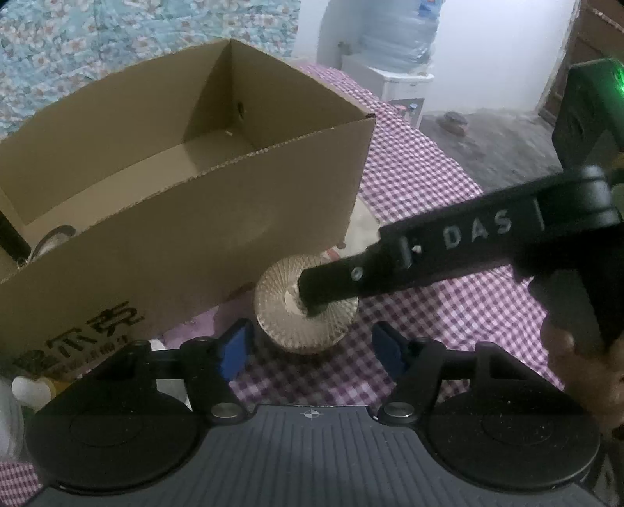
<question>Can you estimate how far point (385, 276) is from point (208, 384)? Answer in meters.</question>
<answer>0.065 m</answer>
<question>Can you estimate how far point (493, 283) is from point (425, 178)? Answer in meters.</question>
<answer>0.126 m</answer>
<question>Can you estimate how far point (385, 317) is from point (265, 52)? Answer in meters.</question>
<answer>0.211 m</answer>
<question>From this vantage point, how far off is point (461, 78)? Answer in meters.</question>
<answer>1.164 m</answer>
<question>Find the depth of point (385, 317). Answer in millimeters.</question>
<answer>186 mm</answer>
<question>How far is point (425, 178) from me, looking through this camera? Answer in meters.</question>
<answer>0.273 m</answer>
